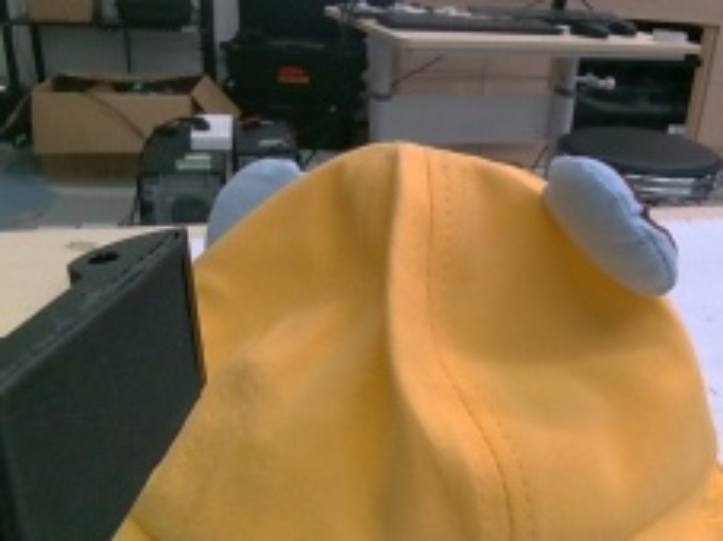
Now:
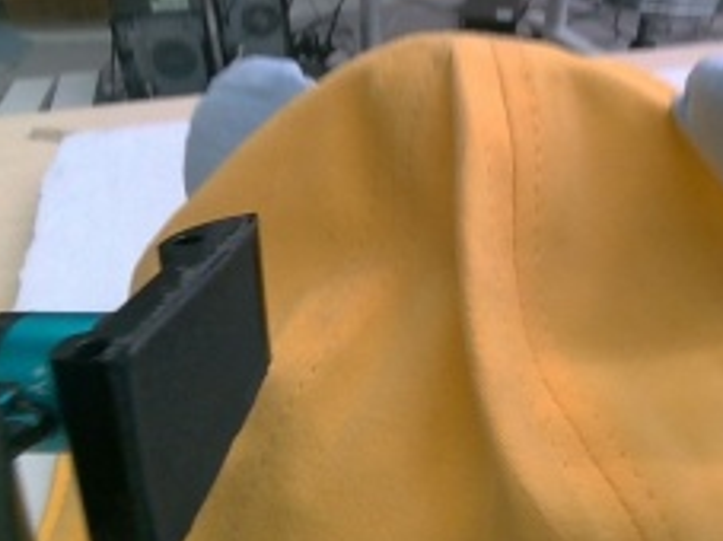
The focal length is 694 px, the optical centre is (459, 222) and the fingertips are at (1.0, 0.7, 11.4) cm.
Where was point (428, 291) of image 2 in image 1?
[369, 312]
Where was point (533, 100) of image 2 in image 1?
[448, 181]
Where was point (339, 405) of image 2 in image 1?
[298, 379]
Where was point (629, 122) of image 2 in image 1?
[514, 202]
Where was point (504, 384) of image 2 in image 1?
[410, 357]
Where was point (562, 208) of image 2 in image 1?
[465, 254]
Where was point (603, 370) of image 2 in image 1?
[487, 366]
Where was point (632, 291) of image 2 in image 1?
[513, 316]
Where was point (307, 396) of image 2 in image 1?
[276, 373]
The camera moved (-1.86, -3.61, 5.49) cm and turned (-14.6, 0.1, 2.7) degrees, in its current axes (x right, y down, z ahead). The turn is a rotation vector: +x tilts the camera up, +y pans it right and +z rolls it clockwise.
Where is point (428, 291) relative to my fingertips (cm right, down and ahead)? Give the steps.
In image 1: (369, 312)
Lens distortion: small
Corrected for the turn = (369, 312) rotated by (14.6, -0.1, -2.7) degrees = (368, 138)
Disparity in y = 138 - 291 = -153 px
Pixels from centre = 138 - 222 = -84 px
Depth = (focal length × move down - pixels from centre × move ahead) / disparity = (694 × (-3.61) - (-84) × 5.49) / (-153) = (-2505.34 - (-461.16)) / (-153) = -2044.18 / (-153) = 13.4 cm
Right of the camera = (x - centre x) × depth / focal length = (428 - 459) × 13.4 / 694 = -0.6 cm
Down from the camera = (y - centre y) × depth / focal length = (291 - 222) × 13.4 / 694 = 1.3 cm
Offset = (right, down, depth) - fingertips = (-0.6, 1.3, 13.4) - (1.0, 0.7, 11.4) = (-1.6, 0.6, 2.0) cm
Would closing now pinch that exact spot? no
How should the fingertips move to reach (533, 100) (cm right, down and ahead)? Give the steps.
In image 1: (448, 181)
Lens distortion: small
Corrected for the turn = (448, 181) rotated by (14.6, -0.1, -2.7) degrees = (440, -3)
Disparity in y = -3 - 100 = -103 px
Pixels from centre = -3 - 222 = -225 px
Depth = (focal length × move down - pixels from centre × move ahead) / disparity = (694 × (-3.61) - (-225) × 5.49) / (-103) = (-2505.34 - (-1235.25)) / (-103) = -1270.09 / (-103) = 12.3 cm
Right of the camera = (x - centre x) × depth / focal length = (533 - 459) × 12.3 / 694 = 1.3 cm
Down from the camera = (y - centre y) × depth / focal length = (100 - 222) × 12.3 / 694 = -2.2 cm
Offset = (right, down, depth) - fingertips = (1.3, -2.2, 12.3) - (1.0, 0.7, 11.4) = (0.3, -2.9, 0.9) cm
Would closing now pinch that exact spot? no
